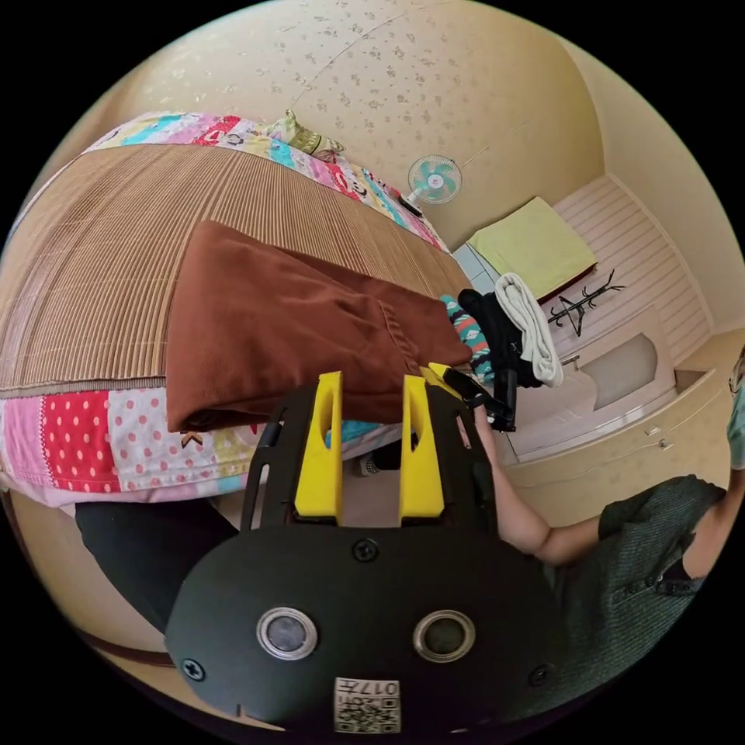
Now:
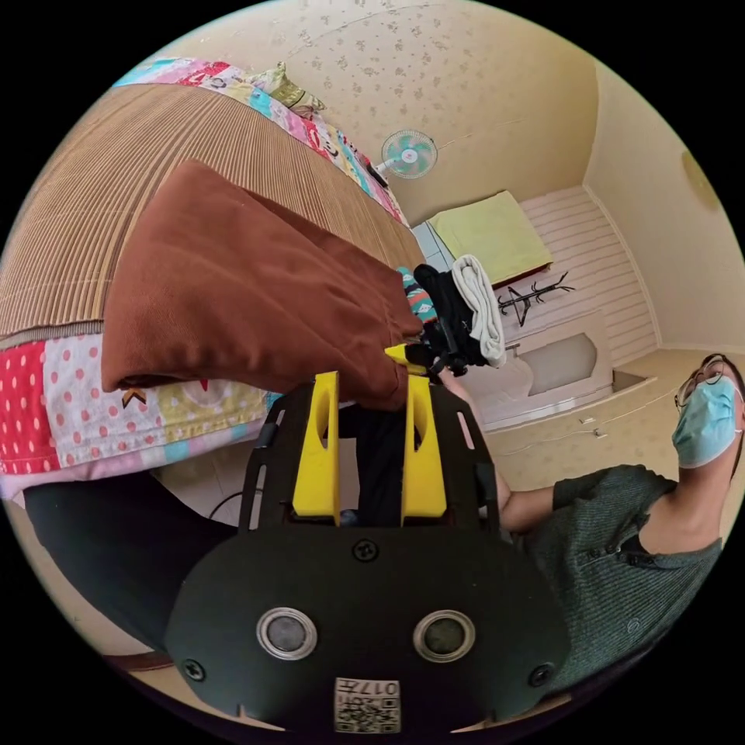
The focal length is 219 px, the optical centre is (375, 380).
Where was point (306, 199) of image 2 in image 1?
[341, 244]
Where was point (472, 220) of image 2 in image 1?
[510, 233]
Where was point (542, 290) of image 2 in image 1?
[593, 294]
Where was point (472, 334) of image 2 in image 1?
[523, 356]
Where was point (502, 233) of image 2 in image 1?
[542, 242]
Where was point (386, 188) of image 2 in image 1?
[420, 217]
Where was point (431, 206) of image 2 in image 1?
[469, 226]
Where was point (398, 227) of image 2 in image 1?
[438, 255]
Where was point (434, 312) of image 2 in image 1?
[483, 337]
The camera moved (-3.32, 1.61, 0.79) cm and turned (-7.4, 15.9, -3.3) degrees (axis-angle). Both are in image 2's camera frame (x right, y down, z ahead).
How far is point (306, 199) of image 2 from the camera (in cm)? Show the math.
In image 1: (341, 244)
Lens distortion: too large to triangulate
Estimated depth ≈ 44.7 cm
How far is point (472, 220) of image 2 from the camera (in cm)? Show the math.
In image 1: (510, 233)
Lens distortion: too large to triangulate
Estimated depth ≈ 205.1 cm
